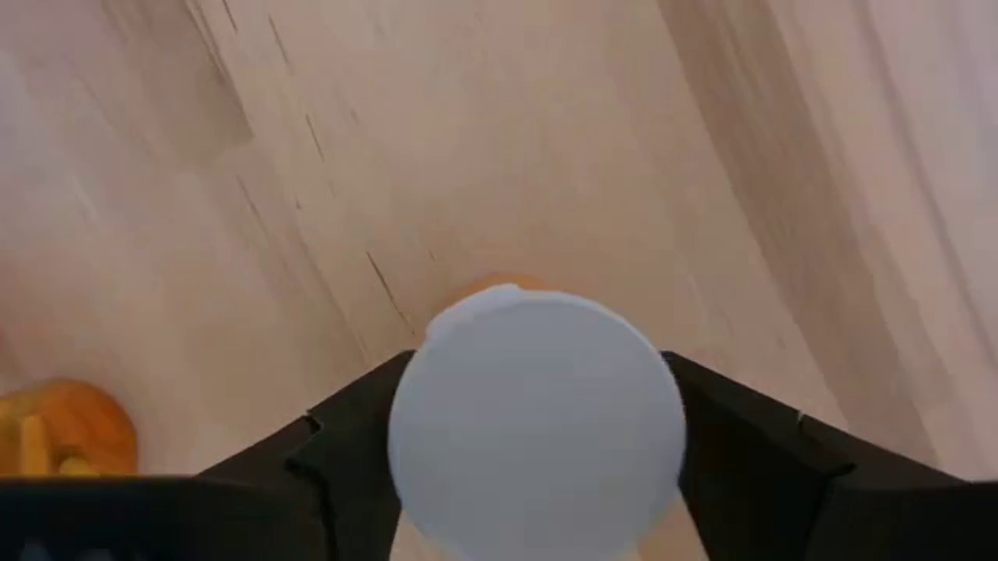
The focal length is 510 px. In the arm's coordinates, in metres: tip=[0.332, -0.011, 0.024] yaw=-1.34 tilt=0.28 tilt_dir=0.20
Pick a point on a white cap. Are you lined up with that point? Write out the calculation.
White cap: at (537, 421)
Going straight down, the gripper lands at: (544, 368)
Error right in the image ≈ -0.005 m
Error up in the image ≈ 0.001 m
Image right, in the arm's axes = (cos(yaw), sin(yaw)) = (cos(-1.34), sin(-1.34)) = (0.229, -0.973)
Image up, in the arm's axes = (-sin(yaw), cos(yaw)) = (0.973, 0.229)
Move = error right × image right + error up × image up = -0.005 × (0.229, -0.973) + 0.001 × (0.973, 0.229) = (0.000, 0.005) m
New position = tip + move = (0.332, -0.011) + (0.000, 0.005) = (0.332, -0.006) m
Length of the move = √(0.000² + 0.005²) = 0.005 m
Lined up (within 0.02 m)? 0.005 < 0.02, so yes
